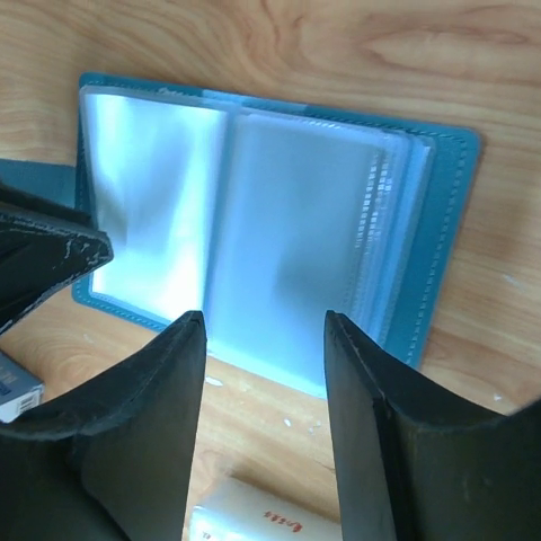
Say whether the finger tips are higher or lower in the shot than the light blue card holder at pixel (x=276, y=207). lower
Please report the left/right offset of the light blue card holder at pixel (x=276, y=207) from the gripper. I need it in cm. right: 1.0 centimeters
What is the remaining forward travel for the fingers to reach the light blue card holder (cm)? 4.3 centimeters
